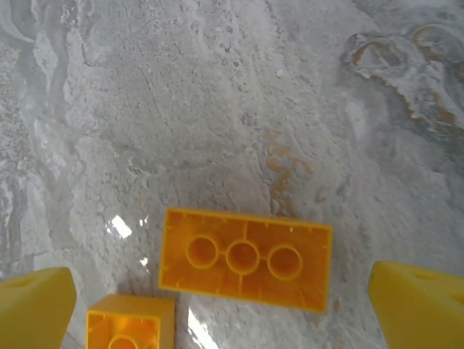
Is the orange-yellow lego near (269,260) leftward or rightward of the gripper?
Right.
Along the approach vector, what's the offset from the TCP to the orange-yellow lego near (269,260)?
0.7 inches.
